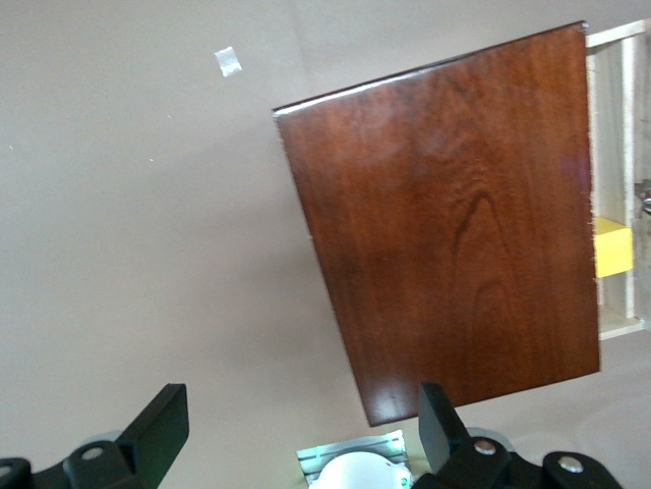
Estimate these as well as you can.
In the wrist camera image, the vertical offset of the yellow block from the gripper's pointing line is 2.0 inches up.
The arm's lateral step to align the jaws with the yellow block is 12.2 inches to the right.
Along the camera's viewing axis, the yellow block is 16.2 inches out.
